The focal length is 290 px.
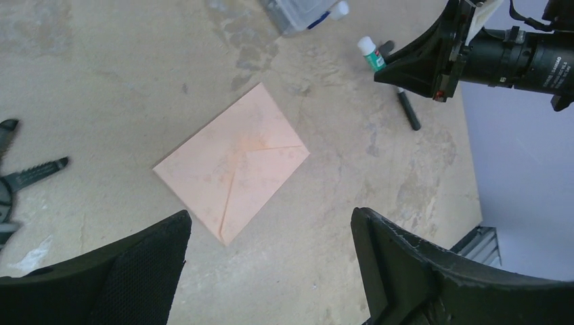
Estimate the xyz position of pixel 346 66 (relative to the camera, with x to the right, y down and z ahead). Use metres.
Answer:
(0.084, -0.153, 0.447)

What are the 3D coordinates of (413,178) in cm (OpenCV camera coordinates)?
(22.6, 2.5, 53.6)

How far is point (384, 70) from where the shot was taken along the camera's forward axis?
15.32 inches

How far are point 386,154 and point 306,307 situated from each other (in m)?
0.27

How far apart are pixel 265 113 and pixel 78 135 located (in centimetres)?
19.0

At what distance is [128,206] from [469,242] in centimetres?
69.1

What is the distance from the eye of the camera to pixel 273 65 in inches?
14.45

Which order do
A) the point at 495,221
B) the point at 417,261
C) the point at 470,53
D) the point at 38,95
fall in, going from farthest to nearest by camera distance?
the point at 495,221
the point at 470,53
the point at 38,95
the point at 417,261

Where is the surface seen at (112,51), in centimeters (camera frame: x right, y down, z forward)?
(-16.5, -10.4, 26.4)

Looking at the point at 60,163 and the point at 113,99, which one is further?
the point at 113,99

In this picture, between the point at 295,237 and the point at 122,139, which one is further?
the point at 295,237

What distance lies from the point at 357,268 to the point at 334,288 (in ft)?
0.17

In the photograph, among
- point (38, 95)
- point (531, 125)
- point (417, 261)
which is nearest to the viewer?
point (417, 261)

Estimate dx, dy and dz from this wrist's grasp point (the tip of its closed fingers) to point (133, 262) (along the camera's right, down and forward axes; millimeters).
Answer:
(-39, 4, -64)

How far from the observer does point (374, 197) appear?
1.537ft

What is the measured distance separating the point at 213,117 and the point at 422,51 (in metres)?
0.25

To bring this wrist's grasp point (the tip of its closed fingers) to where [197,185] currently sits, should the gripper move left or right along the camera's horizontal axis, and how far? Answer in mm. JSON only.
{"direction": "left", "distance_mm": 89}

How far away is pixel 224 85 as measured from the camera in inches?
12.85

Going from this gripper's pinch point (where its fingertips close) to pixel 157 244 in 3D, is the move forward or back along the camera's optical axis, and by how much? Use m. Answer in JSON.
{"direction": "back", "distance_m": 0.048}

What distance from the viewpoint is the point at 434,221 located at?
57.3cm

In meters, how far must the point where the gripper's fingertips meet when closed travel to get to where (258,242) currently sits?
0.21

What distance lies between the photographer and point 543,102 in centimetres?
58.6

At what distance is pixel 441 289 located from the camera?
2.53 inches

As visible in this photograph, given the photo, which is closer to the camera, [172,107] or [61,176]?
[61,176]

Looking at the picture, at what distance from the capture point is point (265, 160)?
1.149ft

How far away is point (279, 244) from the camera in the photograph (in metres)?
0.36

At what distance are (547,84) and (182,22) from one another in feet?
1.23
